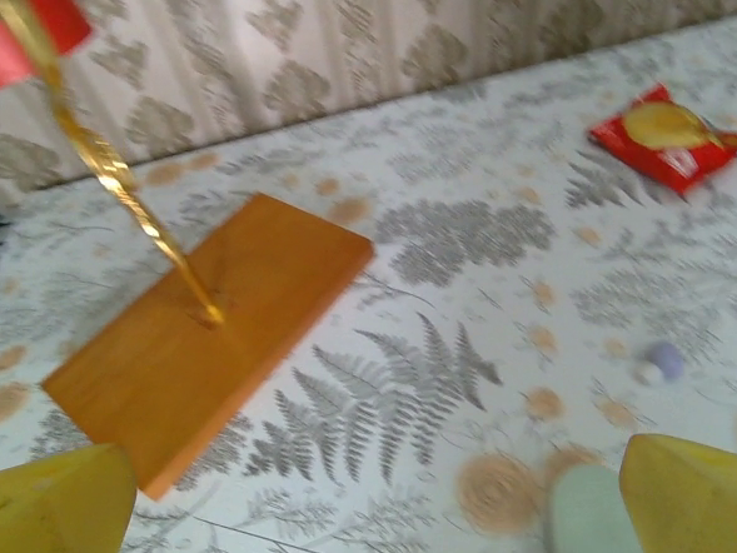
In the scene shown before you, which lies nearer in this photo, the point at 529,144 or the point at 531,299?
the point at 531,299

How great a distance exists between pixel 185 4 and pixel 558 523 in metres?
0.47

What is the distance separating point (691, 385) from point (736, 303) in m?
0.07

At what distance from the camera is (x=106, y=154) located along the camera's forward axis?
0.794 ft

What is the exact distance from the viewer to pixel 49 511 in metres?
0.07

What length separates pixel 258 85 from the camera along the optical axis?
0.48m

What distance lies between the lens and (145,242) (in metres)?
0.42

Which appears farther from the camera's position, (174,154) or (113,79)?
(174,154)

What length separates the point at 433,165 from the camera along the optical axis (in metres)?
0.42

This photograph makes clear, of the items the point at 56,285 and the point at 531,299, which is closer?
the point at 531,299

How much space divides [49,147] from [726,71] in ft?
2.12

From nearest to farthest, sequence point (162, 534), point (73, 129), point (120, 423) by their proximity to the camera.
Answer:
point (73, 129) → point (162, 534) → point (120, 423)

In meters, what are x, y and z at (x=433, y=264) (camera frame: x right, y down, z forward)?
(0.047, -0.008, 0.351)

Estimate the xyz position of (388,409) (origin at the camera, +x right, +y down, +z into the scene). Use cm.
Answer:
(1.2, 7.9, 28.6)

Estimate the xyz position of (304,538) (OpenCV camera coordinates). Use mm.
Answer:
(-33, 135, 247)

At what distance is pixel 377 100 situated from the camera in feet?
1.68

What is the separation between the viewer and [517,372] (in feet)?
0.94

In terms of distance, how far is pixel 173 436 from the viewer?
277mm

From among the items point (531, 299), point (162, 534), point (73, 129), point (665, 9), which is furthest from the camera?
point (665, 9)

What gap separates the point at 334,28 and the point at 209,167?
176 mm

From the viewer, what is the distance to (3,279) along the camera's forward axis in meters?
0.42

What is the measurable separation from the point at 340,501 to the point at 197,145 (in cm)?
39.8

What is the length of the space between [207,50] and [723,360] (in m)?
0.47
